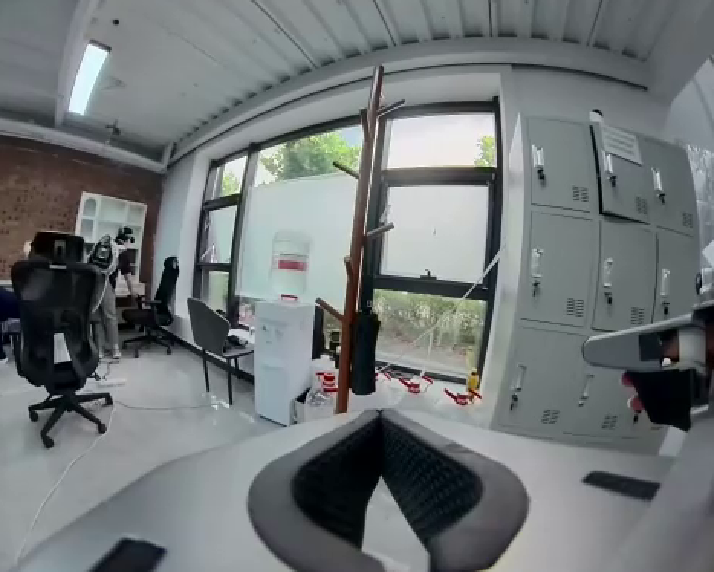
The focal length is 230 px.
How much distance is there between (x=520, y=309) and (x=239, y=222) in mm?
2759

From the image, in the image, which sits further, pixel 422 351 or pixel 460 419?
pixel 422 351

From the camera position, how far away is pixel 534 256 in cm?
72.2

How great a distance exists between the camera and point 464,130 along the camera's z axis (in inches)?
60.46

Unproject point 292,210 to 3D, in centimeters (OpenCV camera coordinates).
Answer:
(-63.7, -74.8, 221.7)

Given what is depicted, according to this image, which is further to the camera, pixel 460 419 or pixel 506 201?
pixel 506 201

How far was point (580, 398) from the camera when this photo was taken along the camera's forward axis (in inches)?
23.65

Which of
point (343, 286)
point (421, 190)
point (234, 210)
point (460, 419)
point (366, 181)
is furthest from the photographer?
point (234, 210)

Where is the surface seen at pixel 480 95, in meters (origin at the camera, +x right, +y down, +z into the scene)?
(0.922, -1.505, 1.370)

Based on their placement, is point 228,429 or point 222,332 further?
point 222,332

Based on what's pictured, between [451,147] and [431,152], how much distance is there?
0.524 ft

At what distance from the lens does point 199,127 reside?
253.2 cm

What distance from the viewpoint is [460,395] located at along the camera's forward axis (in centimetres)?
104.0

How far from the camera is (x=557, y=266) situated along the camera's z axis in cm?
68.0

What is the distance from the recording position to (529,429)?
68.2 centimetres

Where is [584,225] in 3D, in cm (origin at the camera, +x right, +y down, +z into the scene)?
(84.9, -24.4, 62.8)

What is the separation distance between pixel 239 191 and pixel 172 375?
7.120ft

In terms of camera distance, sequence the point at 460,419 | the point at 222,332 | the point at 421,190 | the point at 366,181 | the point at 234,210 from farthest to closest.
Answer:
the point at 234,210
the point at 421,190
the point at 222,332
the point at 460,419
the point at 366,181

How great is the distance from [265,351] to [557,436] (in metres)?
1.634

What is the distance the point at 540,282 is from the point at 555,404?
1.615ft

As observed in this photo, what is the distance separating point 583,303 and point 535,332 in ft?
0.715

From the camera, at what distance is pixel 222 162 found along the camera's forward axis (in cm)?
289.2

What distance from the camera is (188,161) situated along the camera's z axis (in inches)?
109.67
